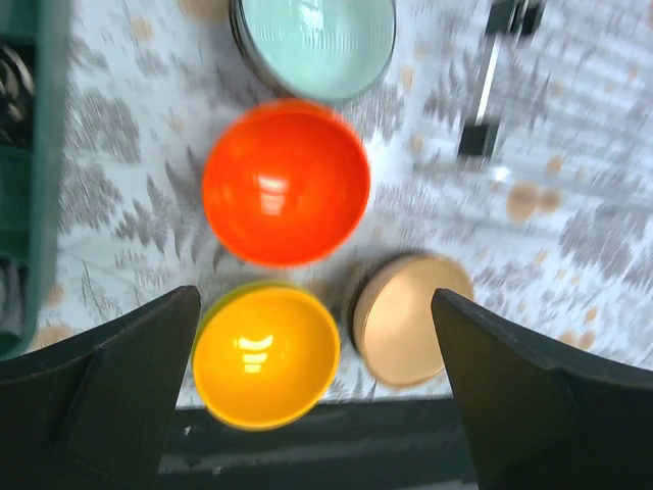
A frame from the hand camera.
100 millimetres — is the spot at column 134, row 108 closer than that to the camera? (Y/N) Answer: N
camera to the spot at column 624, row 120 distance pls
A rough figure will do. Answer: ~462 millimetres
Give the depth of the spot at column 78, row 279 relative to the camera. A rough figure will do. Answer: ~303 millimetres
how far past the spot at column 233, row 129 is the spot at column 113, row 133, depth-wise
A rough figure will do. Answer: ~54 millimetres
